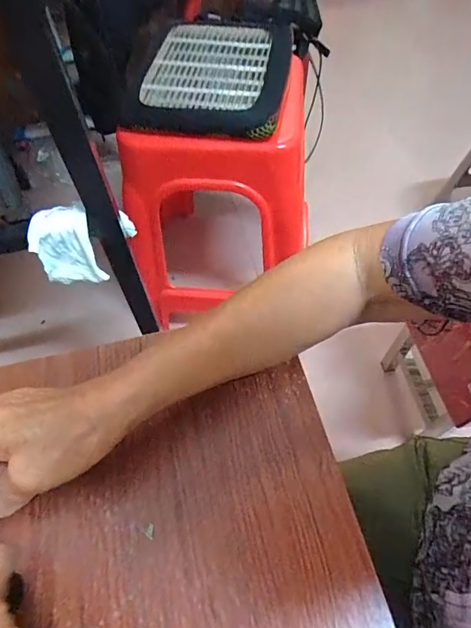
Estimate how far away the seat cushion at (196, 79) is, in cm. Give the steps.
Edges: (128, 84), (286, 84)
Physical size ≈ 25.6 cm
Size in the image = 286 - 128 = 158 px
Focal length ≈ 410 px
Depth = focal length * physical size / size in the image = 410 * 25.6 / 158 = 66.4 cm
